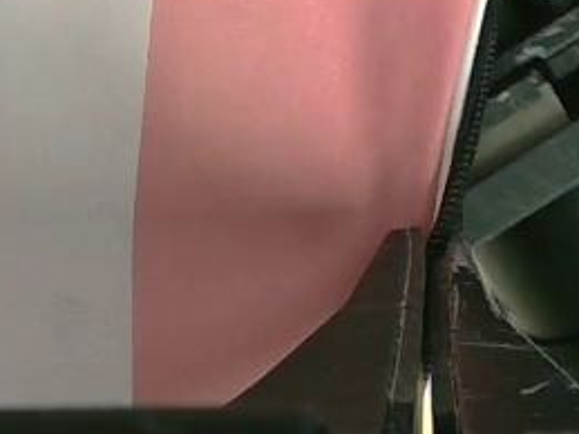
[INFO] measured depth of the point at (349,305): 4.4 in
[INFO] the point at (264,121) depth value: 6.2 in
[INFO] the point at (564,1)–the point at (349,305) distance: 3.7 in
[INFO] the point at (454,92) distance from lens: 5.9 in
[INFO] the point at (564,1) camera depth: 6.7 in
